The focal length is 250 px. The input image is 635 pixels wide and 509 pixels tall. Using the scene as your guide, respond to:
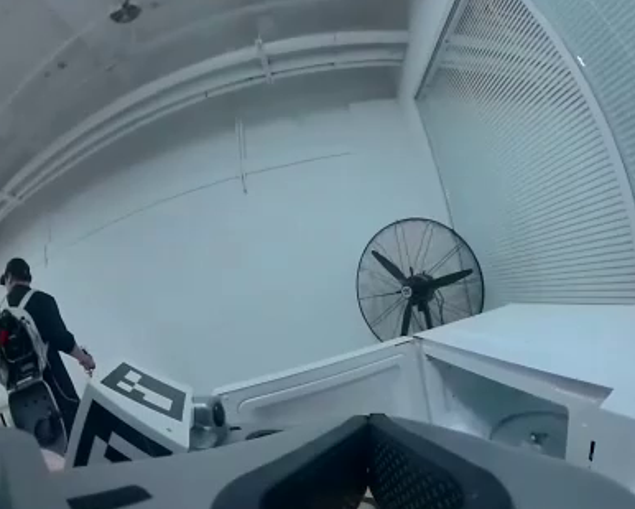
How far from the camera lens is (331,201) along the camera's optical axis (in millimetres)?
1823

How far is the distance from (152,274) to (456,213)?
2.31m

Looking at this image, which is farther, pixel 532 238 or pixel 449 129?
pixel 449 129

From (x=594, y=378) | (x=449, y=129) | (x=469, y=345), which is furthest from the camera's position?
(x=449, y=129)

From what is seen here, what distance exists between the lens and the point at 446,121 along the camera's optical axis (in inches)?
51.08

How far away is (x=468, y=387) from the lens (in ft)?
1.29

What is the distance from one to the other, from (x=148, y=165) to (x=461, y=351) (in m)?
2.72

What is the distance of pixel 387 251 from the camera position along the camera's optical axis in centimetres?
140.6

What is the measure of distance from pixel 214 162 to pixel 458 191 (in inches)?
72.83

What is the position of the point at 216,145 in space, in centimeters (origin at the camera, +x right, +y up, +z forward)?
(-86.4, 91.7, 206.2)

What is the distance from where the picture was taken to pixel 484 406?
0.38 meters

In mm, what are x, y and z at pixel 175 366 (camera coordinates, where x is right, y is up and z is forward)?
(-1161, -836, 1784)

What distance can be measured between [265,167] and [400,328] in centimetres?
154.5

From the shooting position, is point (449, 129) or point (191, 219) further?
point (191, 219)

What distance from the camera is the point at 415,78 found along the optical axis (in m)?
1.52

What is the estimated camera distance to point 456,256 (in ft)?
3.83

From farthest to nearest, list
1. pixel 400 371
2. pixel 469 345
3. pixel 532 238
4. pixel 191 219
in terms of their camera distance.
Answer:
1. pixel 191 219
2. pixel 532 238
3. pixel 400 371
4. pixel 469 345

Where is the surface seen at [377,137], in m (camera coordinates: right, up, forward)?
(0.440, 0.929, 1.866)

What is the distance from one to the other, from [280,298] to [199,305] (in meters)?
0.64

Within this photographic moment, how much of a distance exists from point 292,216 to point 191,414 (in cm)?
175.3

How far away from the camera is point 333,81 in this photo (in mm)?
2035

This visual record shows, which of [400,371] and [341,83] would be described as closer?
[400,371]

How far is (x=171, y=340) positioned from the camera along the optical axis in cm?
182.3
